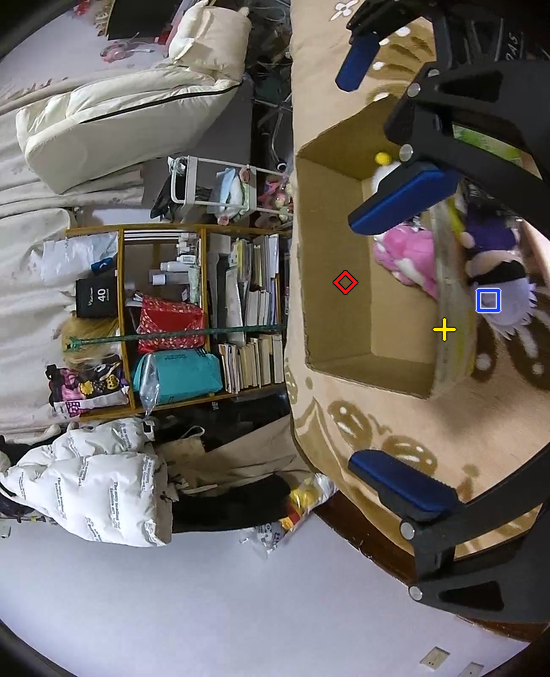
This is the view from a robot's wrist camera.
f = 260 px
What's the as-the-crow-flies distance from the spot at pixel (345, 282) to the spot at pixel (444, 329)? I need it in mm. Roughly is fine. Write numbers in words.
one hundred fifty-six millimetres
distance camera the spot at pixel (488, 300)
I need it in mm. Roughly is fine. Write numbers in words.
one hundred fifty millimetres
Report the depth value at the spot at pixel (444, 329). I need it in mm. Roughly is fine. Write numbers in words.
one hundred forty-five millimetres
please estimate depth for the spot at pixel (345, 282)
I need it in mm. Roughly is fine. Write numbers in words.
two hundred eighty-six millimetres
